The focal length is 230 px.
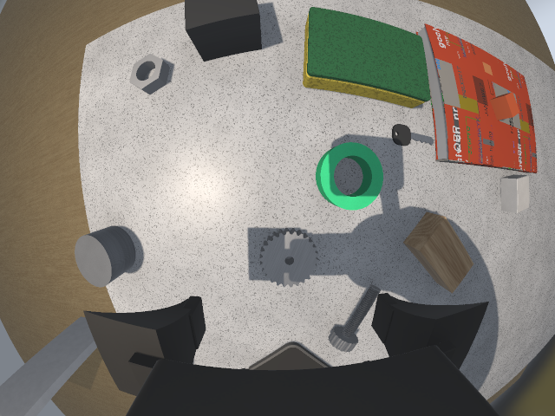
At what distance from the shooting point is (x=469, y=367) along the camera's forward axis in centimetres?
23.7

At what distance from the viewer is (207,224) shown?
188 mm

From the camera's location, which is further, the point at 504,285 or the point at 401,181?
the point at 504,285

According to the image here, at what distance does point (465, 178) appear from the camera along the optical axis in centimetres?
19.1

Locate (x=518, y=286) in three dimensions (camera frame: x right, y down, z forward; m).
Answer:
(0.418, 0.136, 0.219)

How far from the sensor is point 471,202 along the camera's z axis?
0.637ft

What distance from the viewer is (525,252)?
21.0 cm

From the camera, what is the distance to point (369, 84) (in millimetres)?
149

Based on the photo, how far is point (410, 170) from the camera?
18.8 cm

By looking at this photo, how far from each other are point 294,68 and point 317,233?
146 millimetres

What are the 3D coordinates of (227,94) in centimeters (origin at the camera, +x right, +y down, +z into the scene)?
(-4.2, -9.7, 17.5)

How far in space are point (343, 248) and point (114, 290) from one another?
24.4 centimetres

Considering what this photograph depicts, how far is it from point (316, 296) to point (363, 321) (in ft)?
0.215

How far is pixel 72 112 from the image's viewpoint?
1.009 m

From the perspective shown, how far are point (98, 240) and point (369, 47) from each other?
0.896 feet

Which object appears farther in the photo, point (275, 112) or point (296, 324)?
point (296, 324)

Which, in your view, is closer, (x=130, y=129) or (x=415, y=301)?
(x=130, y=129)
